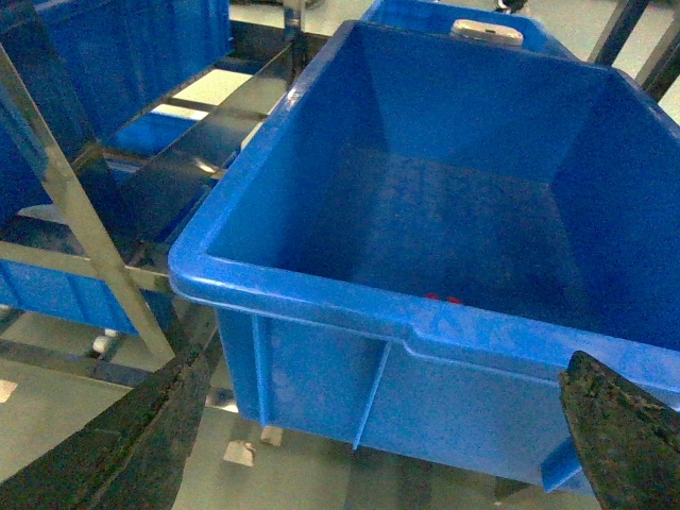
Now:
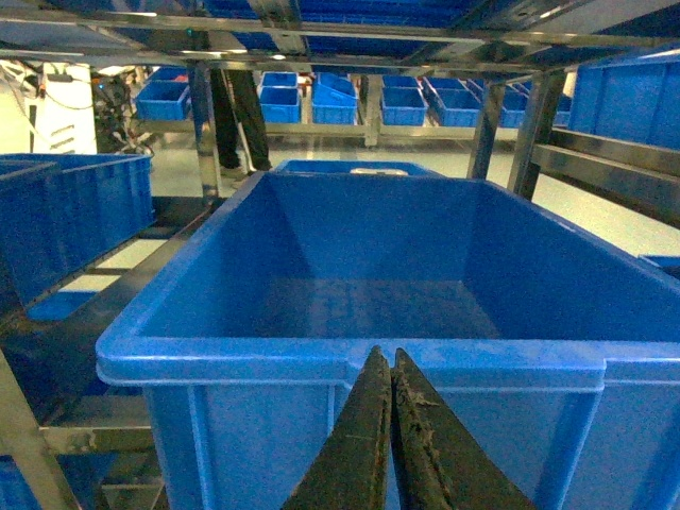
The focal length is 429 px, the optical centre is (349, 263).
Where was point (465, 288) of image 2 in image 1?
[550, 194]
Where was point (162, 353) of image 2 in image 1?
[228, 280]
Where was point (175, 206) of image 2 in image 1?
[254, 36]
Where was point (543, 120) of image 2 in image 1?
out of view
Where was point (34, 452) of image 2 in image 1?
[123, 284]
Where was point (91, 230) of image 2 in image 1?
[168, 57]
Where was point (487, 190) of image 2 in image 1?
[615, 86]
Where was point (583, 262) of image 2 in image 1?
out of view
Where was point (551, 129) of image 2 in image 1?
out of view
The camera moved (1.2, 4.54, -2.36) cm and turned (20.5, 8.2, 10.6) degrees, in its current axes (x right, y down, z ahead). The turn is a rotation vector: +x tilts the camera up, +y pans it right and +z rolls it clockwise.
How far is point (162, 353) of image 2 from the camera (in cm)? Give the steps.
Match in image 1: (228, 280)
Lens distortion: small
Corrected for the turn = (228, 280) rotated by (-20.5, -8.2, -10.6) degrees = (164, 481)
Shift in y = 481 - 353 = 128 px
Pixels from centre = 481 - 263 = 218 px
Depth = (focal length * move down - pixels from centre * move ahead) / shift = (429 * 4.54 - 218 * (-2.36)) / 128 = (1947.66 - (-514.48)) / 128 = 2462.14 / 128 = 19.2 cm
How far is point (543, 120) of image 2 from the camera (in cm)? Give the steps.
Match in image 1: out of view, so can't triangulate
Depth by eye: about 94.0 cm
